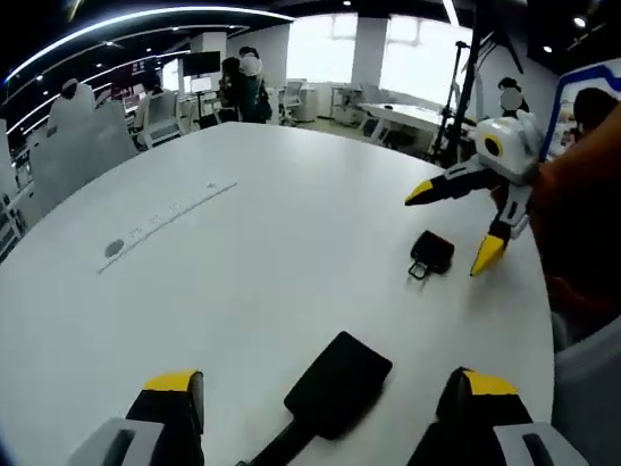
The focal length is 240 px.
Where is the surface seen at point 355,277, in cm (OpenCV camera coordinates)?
(5.3, 5.2, 27.3)

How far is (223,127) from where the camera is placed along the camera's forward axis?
0.953 meters

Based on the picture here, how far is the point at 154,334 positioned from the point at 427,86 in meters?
4.550

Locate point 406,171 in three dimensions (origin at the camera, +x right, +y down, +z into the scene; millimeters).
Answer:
(252, -170, 591)

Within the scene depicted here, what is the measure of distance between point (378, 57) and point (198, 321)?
4.803m

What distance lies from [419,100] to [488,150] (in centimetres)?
426.1

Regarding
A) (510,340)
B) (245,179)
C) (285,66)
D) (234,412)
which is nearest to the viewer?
(234,412)

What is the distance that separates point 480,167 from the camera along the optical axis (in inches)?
9.75

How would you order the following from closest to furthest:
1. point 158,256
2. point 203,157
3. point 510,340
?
point 510,340 < point 158,256 < point 203,157

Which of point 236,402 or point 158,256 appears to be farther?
point 158,256

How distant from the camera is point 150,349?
7.10 inches

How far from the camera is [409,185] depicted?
0.511 m

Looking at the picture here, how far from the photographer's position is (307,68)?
14.115ft

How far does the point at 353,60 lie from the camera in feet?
12.168

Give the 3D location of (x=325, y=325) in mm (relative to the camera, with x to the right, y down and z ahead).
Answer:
(14, 89, 220)

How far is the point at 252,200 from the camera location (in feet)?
1.344

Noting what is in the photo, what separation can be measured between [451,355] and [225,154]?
0.680m

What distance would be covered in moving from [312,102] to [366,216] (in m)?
4.493

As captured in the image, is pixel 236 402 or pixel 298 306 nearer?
pixel 236 402

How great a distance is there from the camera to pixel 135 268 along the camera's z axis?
266 mm

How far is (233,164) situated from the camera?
55.5 centimetres

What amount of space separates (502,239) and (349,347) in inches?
8.18

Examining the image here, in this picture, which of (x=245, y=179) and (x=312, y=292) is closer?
(x=312, y=292)
